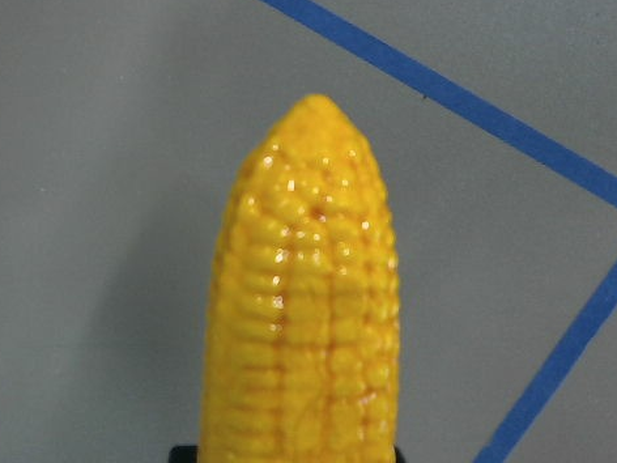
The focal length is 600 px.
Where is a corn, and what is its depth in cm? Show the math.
Location: (302, 344)
Edges: (213, 276), (397, 286)
Span in pixels = √((397 - 213)² + (286 - 276)²) = 184 px
Physical span ≈ 3.9 cm
Depth = focal length · physical span / span in pixels = 600 · 3.9 / 184 = 12.7 cm
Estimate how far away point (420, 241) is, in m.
0.250
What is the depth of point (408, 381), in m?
0.255
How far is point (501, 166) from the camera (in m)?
0.243
